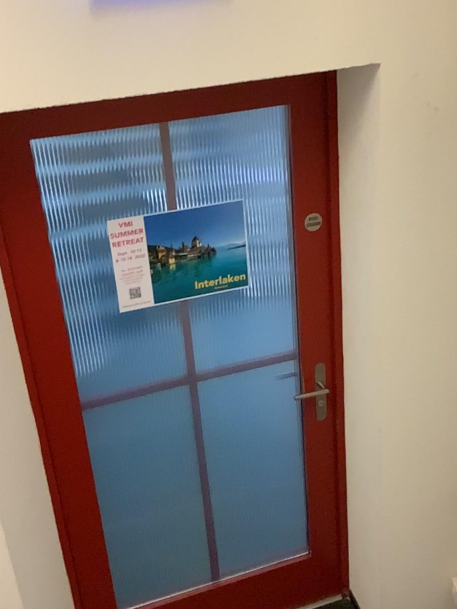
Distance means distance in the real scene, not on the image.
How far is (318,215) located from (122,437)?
97cm

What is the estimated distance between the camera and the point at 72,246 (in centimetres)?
239

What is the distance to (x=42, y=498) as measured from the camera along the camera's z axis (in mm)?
2532

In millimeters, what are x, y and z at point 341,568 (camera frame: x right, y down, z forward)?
(441, 1029, 3186)

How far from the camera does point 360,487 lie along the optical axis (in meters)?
2.71

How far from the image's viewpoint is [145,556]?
3236 mm

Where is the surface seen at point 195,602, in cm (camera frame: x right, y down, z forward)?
(-12, 111, 308)

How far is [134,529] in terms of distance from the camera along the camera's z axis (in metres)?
2.94

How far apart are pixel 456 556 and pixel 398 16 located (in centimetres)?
189

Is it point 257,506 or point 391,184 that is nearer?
point 391,184

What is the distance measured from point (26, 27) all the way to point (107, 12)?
0.59ft

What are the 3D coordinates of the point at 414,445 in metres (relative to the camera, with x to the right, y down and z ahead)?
(0.60, 0.46, 2.64)

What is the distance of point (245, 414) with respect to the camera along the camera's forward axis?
2834mm

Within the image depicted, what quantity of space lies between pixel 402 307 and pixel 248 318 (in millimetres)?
534

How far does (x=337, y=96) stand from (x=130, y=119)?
0.61 metres

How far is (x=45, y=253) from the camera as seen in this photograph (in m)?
2.35

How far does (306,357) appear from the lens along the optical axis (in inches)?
110

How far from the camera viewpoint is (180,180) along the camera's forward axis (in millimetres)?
2418

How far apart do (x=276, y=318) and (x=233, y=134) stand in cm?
64
